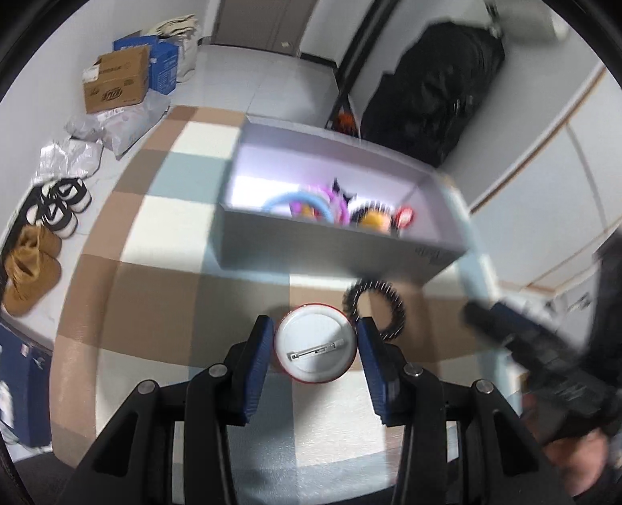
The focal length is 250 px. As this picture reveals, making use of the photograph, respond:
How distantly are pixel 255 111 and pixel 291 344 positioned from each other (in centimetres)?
121.3

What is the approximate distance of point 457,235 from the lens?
181 mm

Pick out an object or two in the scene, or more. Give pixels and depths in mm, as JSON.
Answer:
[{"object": "grey box", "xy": [315, 251], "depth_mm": 153}, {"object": "round pin badge", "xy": [315, 343], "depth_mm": 116}]

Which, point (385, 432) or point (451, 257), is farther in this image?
point (451, 257)

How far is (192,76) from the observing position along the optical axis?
1107 millimetres

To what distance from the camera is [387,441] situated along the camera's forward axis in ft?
0.426

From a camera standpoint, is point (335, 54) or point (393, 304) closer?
point (393, 304)

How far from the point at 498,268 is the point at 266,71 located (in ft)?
5.953

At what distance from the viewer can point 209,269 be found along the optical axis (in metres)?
0.160

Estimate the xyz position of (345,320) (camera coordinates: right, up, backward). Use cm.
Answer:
(1.7, -3.4, -12.1)

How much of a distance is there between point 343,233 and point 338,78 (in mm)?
2153

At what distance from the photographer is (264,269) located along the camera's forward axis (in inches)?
6.61

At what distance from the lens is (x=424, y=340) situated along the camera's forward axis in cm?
18.5

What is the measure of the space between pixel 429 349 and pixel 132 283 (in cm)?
23.5

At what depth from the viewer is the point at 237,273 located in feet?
0.544

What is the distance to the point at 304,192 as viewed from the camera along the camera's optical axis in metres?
0.197

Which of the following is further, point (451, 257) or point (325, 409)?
point (451, 257)

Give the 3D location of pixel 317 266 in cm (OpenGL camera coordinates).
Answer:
(0.4, -1.0, -17.0)
